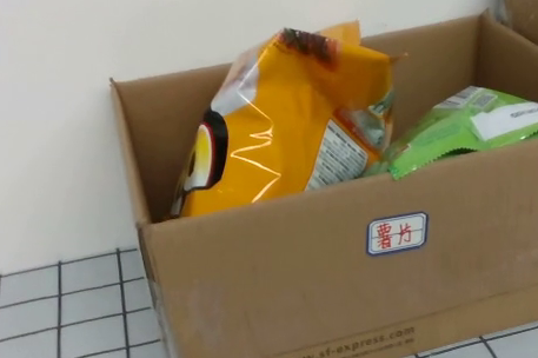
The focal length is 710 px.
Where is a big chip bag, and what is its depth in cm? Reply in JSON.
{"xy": [298, 117], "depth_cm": 47.1}
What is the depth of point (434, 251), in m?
0.439
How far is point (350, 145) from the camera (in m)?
0.497
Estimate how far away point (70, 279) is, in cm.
60.3
